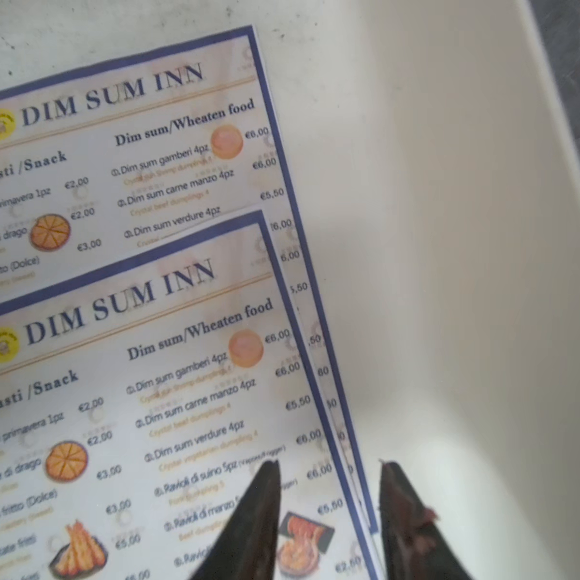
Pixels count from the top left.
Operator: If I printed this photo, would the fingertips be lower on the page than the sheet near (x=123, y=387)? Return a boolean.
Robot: True.
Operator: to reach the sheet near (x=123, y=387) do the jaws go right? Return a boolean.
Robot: false
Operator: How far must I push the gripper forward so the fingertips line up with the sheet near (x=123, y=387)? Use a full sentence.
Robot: The sheet near (x=123, y=387) lies ahead of the gripper tips, along the gripper axis, by 0.031 metres.
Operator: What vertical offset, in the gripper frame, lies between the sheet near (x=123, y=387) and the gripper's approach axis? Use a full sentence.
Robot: The up/down move of the end effector in its own frame that lines it up with the sheet near (x=123, y=387) is 0.003 metres up.
